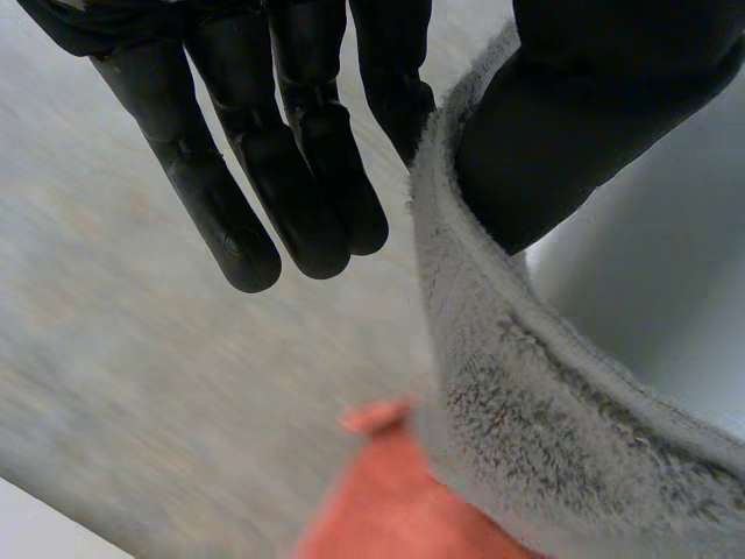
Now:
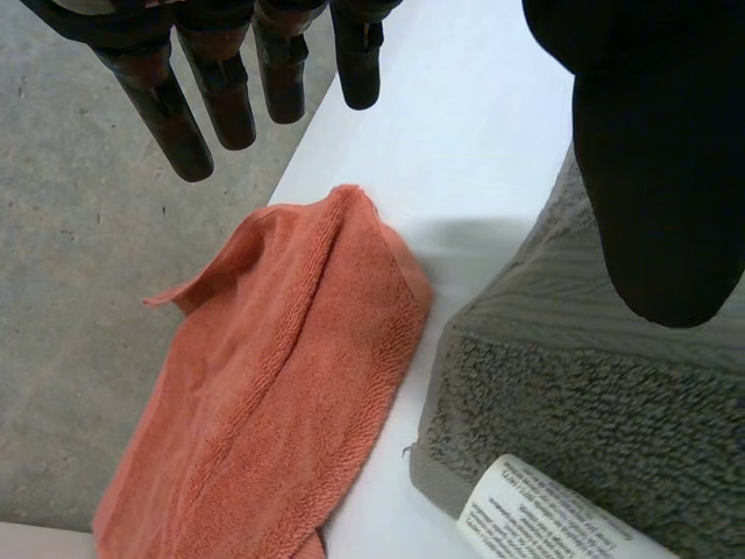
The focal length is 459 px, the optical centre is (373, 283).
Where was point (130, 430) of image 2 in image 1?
[297, 529]
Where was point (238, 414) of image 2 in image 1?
out of view
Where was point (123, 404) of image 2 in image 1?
[297, 503]
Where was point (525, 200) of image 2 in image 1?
out of view
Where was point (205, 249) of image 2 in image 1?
[390, 373]
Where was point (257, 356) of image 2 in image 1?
[453, 513]
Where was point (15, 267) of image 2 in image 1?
[245, 367]
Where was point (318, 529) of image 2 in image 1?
out of view
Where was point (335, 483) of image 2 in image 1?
out of view
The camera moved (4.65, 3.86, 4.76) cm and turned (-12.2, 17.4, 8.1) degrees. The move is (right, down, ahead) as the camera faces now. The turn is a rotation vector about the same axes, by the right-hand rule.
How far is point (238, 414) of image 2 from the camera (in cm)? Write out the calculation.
Same point in image 1: out of view, so can't triangulate
Depth by eye ≈ 27.8 cm
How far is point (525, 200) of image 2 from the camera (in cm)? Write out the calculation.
Same point in image 1: out of view, so can't triangulate
Depth by eye ≈ 20.7 cm
